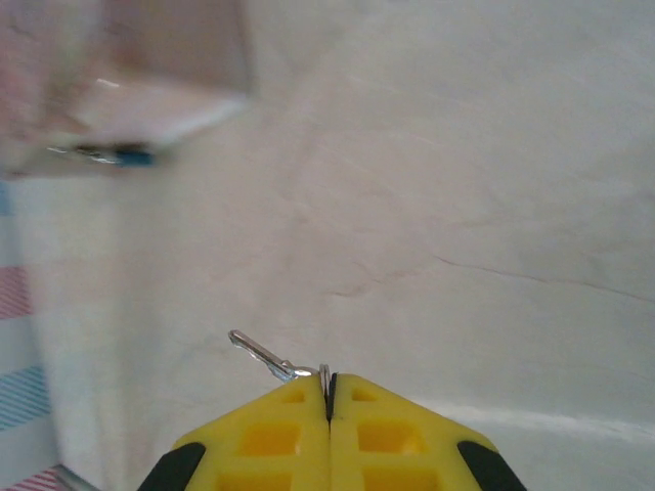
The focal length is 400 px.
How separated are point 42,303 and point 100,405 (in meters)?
0.214

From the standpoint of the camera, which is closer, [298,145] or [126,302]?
[298,145]

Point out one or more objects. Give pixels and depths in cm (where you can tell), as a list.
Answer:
- counter (461,205): 17.0 cm
- key (268,357)

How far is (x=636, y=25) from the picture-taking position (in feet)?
0.415

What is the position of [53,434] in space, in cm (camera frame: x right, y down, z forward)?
(-46.5, 32.4, 68.8)

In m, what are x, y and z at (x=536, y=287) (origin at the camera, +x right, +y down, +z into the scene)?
(0.083, 0.016, 0.155)

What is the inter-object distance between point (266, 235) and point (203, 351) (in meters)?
0.127

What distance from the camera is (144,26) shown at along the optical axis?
0.612 ft

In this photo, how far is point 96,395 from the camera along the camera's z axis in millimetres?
494

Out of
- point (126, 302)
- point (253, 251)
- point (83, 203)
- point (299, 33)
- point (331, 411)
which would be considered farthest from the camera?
point (83, 203)

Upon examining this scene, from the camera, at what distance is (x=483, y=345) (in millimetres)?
171

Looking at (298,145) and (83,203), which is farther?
(83,203)

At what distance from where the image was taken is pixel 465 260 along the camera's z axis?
172 millimetres

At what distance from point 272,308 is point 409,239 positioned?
4.28 inches

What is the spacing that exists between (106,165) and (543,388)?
345 mm

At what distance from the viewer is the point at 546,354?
0.510 ft

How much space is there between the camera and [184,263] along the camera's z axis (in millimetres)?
319

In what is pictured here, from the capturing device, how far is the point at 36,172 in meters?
0.314
